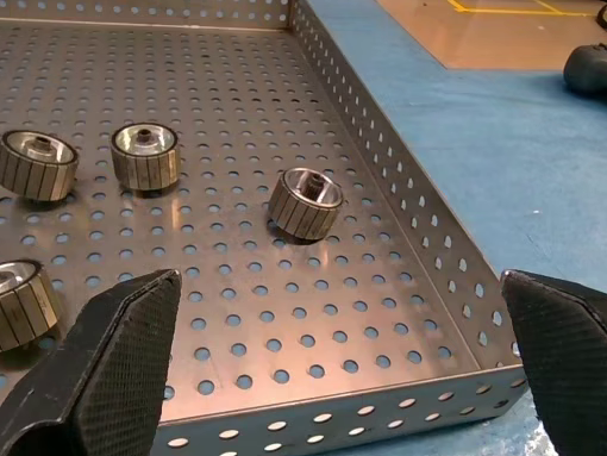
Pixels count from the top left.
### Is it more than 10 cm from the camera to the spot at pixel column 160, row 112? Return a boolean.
True

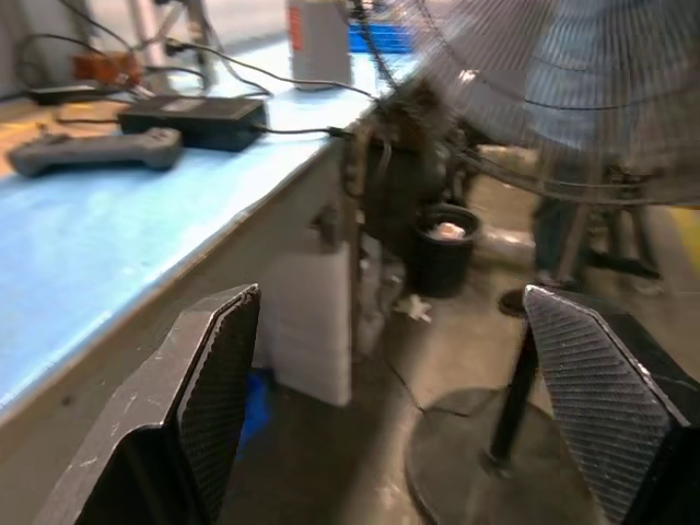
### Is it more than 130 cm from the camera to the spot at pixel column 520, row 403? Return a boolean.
False

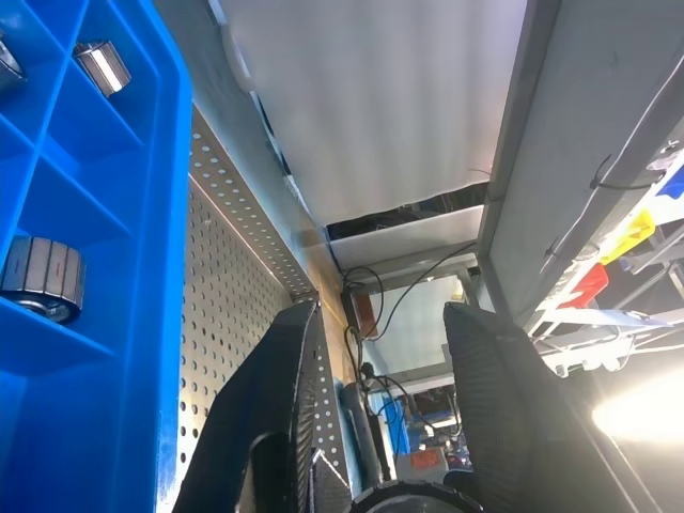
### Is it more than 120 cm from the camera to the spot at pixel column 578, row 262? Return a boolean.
False

